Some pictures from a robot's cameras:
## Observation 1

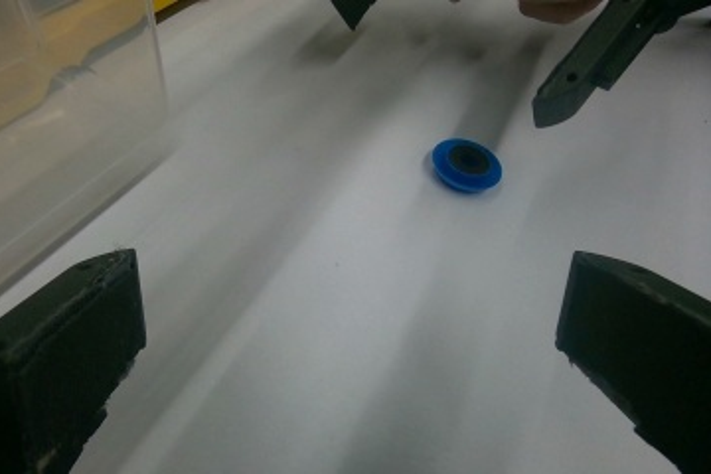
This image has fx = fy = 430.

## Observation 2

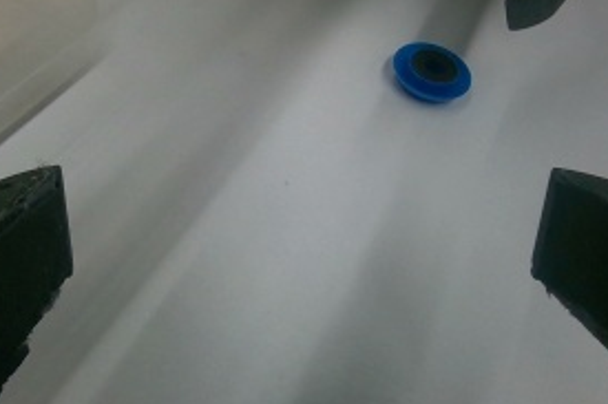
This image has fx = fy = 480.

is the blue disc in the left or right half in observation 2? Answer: right
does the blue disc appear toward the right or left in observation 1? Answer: right
